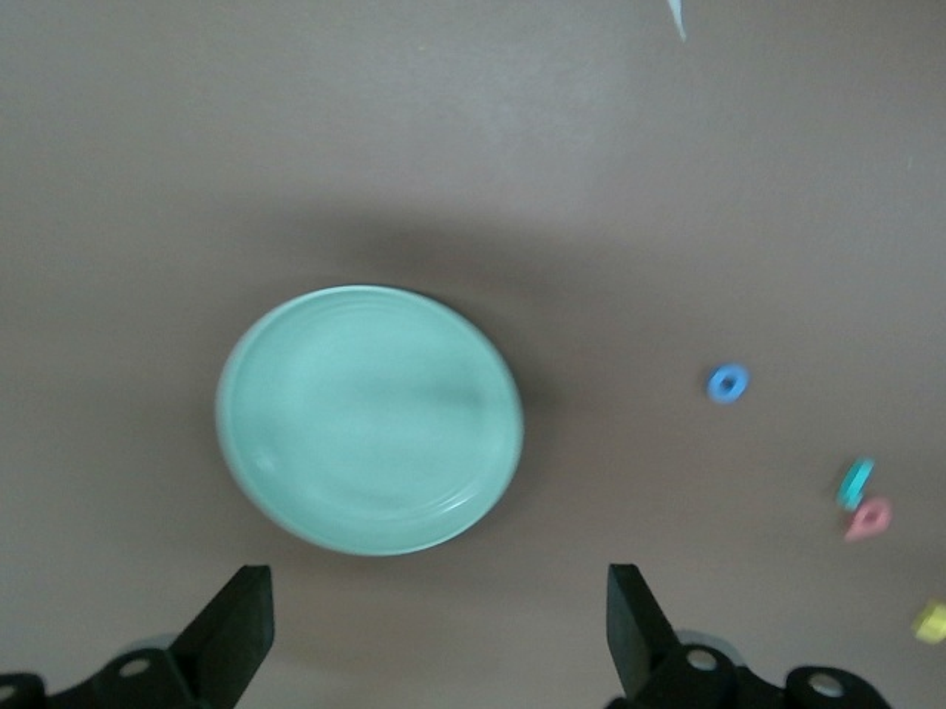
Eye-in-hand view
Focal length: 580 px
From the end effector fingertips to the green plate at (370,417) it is 24.5 cm.
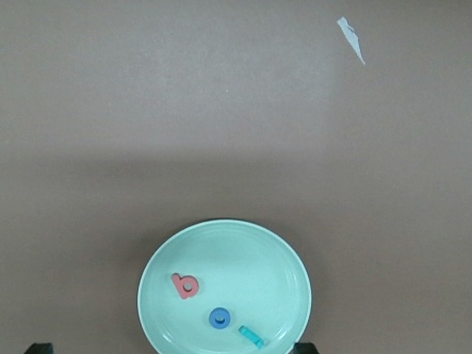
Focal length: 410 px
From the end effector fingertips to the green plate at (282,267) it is 33.2 cm.
